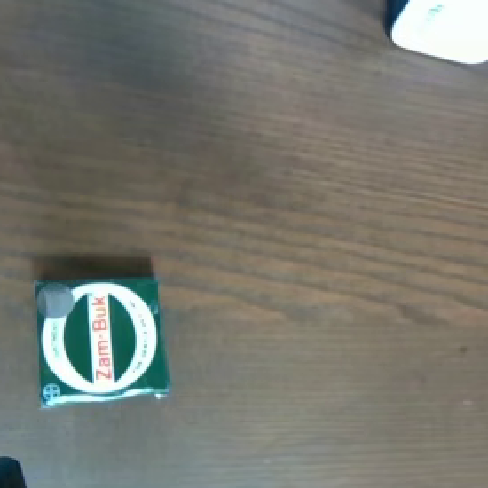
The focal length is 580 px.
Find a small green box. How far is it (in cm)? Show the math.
Pixel: (102, 343)
Edge pixels: (40, 344), (162, 339)
Span in pixels = sqrt((162 - 40)^2 + (344 - 339)^2) = 122 px
Actual span ≈ 6.0 cm
Distance from the camera = focal length * actual span / span in pixels = 580 * 6.0 / 122 = 28.5 cm
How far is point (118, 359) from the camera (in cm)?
29.5
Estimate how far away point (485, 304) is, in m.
0.409
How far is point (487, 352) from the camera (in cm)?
40.3
